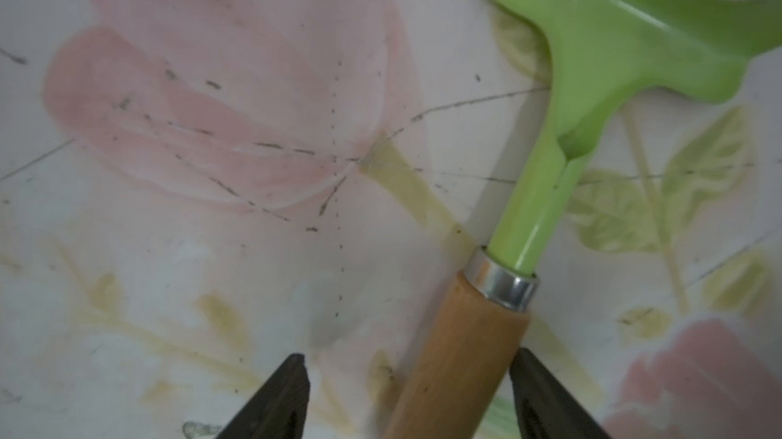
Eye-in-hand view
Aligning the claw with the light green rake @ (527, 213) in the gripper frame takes 1.2 in right and 1.9 in up.
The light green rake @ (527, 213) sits 3.1 in from the camera.
